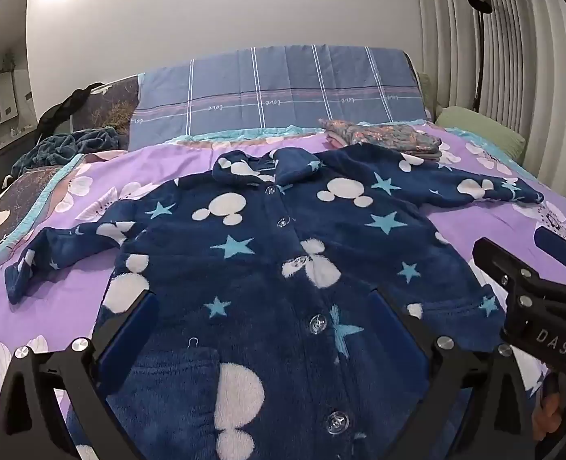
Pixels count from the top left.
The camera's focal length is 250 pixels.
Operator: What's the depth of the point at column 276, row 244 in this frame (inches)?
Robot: 11.9
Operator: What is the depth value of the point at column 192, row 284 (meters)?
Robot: 0.248
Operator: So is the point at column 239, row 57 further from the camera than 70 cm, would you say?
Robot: Yes.
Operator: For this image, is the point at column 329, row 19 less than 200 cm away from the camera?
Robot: Yes.
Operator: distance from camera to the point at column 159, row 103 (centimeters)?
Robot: 93.6
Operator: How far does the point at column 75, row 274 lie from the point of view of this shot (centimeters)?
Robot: 28.0
